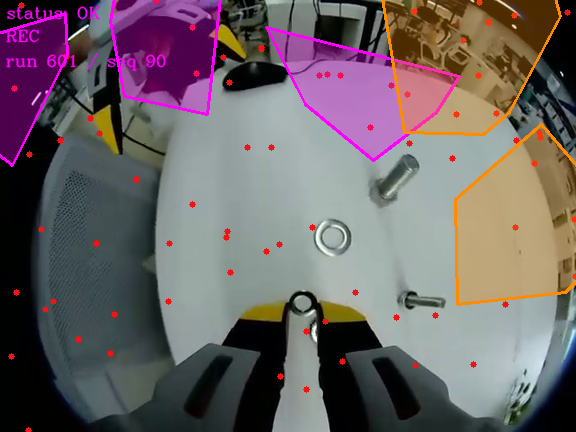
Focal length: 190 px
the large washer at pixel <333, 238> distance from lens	18 cm
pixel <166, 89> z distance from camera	59 cm
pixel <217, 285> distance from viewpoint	16 cm
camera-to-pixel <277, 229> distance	18 cm
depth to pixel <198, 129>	23 cm
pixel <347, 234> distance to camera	18 cm
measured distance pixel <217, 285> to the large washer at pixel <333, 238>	12 cm
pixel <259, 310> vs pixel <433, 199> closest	Pixel <259, 310>
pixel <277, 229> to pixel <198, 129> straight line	19 cm
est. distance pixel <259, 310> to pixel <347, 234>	12 cm
